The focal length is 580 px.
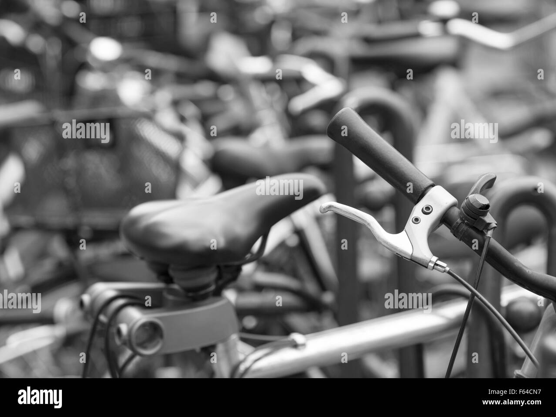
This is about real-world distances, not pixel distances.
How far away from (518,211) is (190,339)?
0.83 meters

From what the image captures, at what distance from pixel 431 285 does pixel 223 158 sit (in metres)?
0.76

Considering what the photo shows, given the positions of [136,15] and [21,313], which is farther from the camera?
[136,15]

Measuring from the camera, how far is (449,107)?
7.63 feet

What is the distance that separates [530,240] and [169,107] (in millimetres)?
1229

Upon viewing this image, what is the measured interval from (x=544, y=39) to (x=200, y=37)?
218cm

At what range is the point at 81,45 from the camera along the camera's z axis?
90.3 inches

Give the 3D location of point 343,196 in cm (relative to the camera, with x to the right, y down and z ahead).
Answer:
(13, -3, 118)

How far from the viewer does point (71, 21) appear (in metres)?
2.62

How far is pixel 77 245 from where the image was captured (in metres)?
1.64

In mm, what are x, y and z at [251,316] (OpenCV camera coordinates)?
(-73, 304, 1632)

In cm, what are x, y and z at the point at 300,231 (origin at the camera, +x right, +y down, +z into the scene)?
(6, 7, 166)

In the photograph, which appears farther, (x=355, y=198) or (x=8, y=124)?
(x=8, y=124)

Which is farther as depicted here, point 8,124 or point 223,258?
point 8,124

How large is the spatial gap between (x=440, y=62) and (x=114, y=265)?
1380 millimetres

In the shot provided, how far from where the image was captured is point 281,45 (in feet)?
10.7

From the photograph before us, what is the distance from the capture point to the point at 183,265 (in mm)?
781

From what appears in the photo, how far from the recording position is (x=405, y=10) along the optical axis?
422 centimetres

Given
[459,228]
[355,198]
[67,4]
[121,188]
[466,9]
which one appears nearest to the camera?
[459,228]

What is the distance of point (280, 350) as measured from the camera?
858mm

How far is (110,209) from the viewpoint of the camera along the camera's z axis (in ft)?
5.17

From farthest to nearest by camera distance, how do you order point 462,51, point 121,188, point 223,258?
point 462,51 → point 121,188 → point 223,258

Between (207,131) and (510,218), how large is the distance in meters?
1.52
